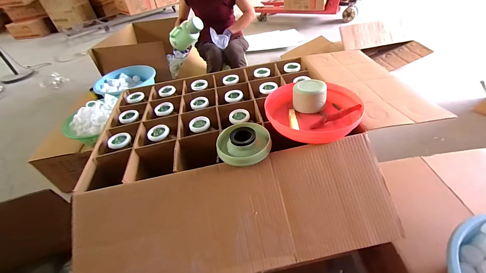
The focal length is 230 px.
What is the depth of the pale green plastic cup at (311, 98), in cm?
57.4
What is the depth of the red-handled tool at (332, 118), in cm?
53.8
